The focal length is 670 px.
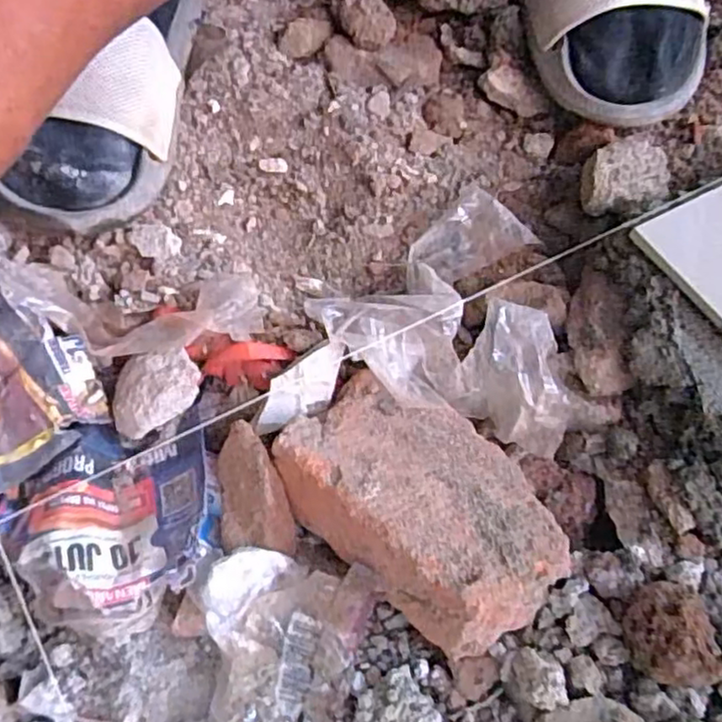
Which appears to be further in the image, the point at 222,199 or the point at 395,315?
the point at 222,199

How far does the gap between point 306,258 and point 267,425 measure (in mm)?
118

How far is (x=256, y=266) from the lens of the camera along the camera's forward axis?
1.252ft

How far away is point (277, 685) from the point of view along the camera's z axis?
271 millimetres

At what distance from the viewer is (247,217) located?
0.405 meters

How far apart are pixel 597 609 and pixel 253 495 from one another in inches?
6.22

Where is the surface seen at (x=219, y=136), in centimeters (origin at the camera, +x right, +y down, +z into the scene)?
(-9.2, -14.5, 43.4)

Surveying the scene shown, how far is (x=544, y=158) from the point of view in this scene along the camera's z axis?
42.2cm

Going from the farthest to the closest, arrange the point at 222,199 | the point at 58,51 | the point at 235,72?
the point at 235,72 → the point at 222,199 → the point at 58,51

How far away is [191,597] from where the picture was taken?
287 mm

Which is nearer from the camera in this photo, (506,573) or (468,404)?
(506,573)

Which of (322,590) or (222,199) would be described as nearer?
(322,590)

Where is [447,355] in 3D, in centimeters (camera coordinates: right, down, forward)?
(4.4, -0.3, 34.4)

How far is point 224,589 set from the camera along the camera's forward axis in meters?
0.281

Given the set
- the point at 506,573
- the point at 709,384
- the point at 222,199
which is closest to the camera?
the point at 506,573

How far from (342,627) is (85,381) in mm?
171

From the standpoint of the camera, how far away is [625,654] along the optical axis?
282mm

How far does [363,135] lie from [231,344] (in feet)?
0.574

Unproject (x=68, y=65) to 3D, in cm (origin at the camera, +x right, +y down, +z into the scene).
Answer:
(-9.7, -9.8, 22.1)

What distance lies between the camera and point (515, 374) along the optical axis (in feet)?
1.082

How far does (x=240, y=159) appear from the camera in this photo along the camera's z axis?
0.427 metres

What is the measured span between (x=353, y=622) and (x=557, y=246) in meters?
0.239

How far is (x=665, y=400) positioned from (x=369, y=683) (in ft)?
0.609
